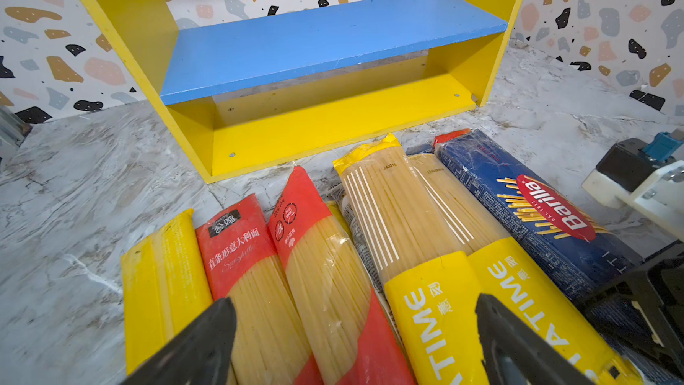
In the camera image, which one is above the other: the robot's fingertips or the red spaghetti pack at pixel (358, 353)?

The robot's fingertips.

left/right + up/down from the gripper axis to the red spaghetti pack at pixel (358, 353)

2 mm right and 111 mm down.

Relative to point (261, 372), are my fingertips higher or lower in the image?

Higher.

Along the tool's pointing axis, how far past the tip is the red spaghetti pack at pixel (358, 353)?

51 mm forward.

